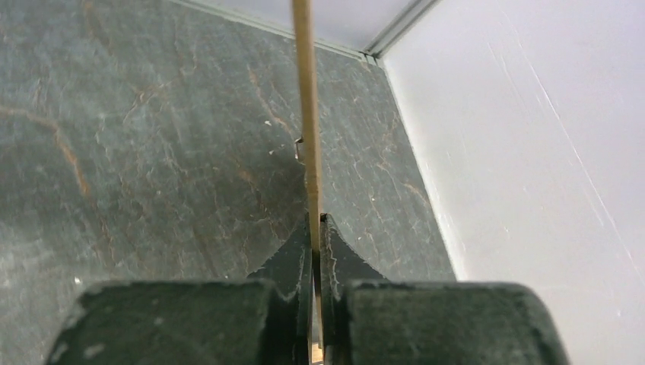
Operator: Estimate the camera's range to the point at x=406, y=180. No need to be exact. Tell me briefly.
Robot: Close to 61 centimeters.
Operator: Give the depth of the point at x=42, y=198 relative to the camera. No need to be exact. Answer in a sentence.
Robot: I'd estimate 29 centimeters.
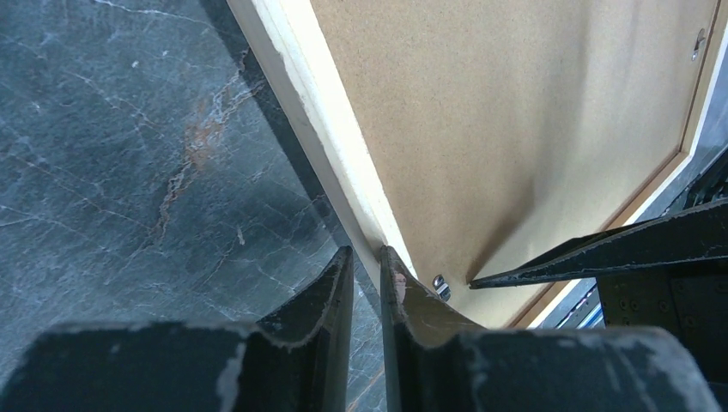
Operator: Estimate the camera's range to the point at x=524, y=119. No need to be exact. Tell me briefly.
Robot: Close to 20 centimeters.
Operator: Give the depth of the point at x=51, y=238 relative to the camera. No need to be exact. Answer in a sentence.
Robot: I'd estimate 10 centimeters.
